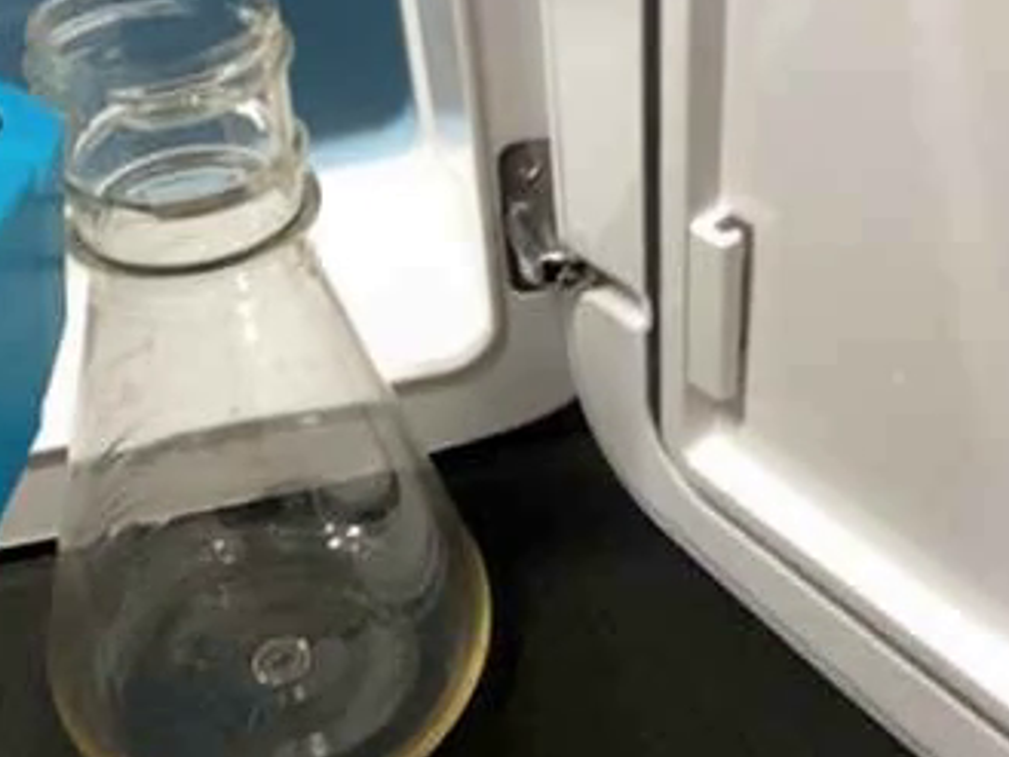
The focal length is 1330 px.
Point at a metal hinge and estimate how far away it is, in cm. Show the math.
Position in the image: (538, 262)
Edge pixels: (507, 149), (556, 287)
Size in pixels = √((556 - 507)² + (287 - 149)²) = 146 px
Real size ≈ 2.8 cm
Depth = focal length · real size / size in pixels = 1330 · 2.8 / 146 = 25.5 cm
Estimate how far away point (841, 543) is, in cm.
22.6
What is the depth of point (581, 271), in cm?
25.2
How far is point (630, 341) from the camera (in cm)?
24.6
